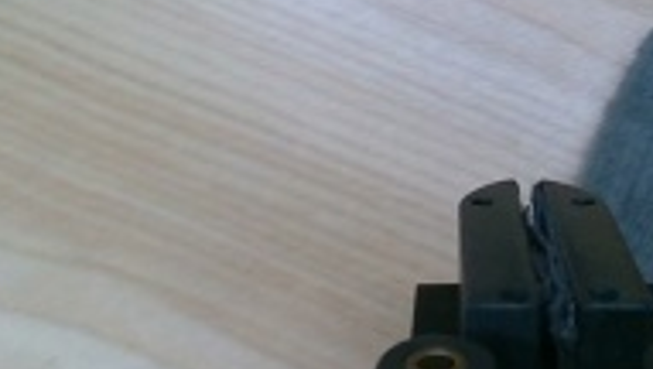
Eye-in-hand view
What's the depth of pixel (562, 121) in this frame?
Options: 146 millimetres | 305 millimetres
146 millimetres
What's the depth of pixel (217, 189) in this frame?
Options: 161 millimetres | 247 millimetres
161 millimetres
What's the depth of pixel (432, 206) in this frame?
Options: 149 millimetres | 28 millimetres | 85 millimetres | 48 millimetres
149 millimetres
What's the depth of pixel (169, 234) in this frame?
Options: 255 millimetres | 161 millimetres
161 millimetres
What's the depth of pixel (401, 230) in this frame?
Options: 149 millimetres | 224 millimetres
149 millimetres
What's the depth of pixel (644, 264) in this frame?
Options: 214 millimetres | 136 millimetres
136 millimetres
